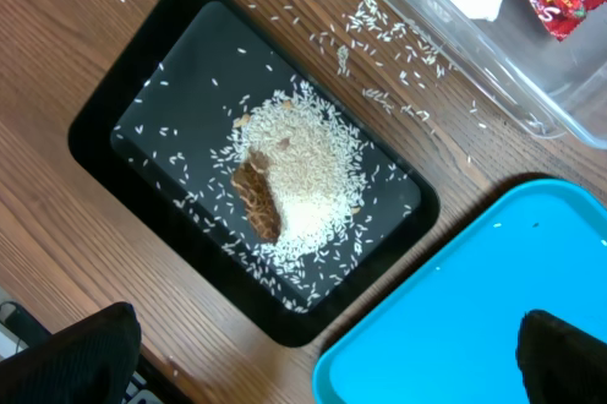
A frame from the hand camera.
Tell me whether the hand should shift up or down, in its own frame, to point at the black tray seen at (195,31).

Up.

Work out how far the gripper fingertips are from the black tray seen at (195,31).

12.1 inches.

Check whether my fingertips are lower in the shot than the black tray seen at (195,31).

Yes.

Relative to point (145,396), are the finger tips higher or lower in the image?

Higher.

